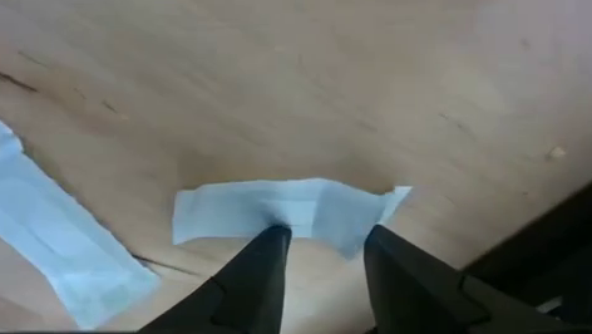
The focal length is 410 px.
Quick one: depth of the spot at (257, 219) in cm?

9.3

So is the spot at (533, 25) further from the camera than 12 cm, would you say?

no

Find the distance between the spot at (257, 219) and the spot at (524, 99). I need it in cm.

6.0

What depth does the camera see the spot at (72, 241) at in cm?

8.7

From the camera, how far is the spot at (483, 129) in cm?

8.3

Along the viewing direction, how far away is the spot at (409, 93) in cm?

7.5

Are the camera and the spot at (524, 99) separated by more than 4 cm?

yes

depth of the spot at (588, 50)
I need it in cm.

7.5

